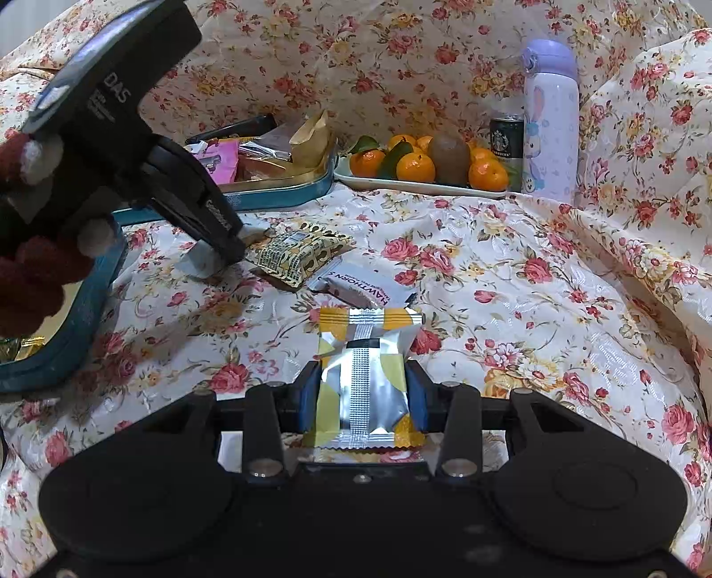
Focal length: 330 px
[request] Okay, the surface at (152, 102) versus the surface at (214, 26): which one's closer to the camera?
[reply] surface at (214, 26)
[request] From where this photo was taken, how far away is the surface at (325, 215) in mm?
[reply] 300
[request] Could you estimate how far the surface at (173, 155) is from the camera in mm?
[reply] 125
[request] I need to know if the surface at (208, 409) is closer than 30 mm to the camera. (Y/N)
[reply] N
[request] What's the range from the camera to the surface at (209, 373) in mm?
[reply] 171
